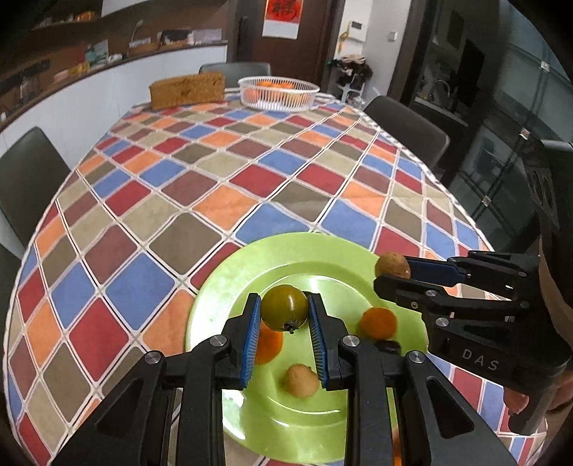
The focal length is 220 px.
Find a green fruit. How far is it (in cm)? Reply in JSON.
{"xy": [285, 304], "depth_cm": 11.5}
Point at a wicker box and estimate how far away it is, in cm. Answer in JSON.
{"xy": [203, 88], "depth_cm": 54.9}
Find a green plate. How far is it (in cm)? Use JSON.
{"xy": [275, 424], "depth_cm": 12.4}
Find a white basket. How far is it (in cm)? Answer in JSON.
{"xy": [299, 99], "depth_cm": 55.5}
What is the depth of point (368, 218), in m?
0.302
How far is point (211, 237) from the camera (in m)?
0.245
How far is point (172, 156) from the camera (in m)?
0.353
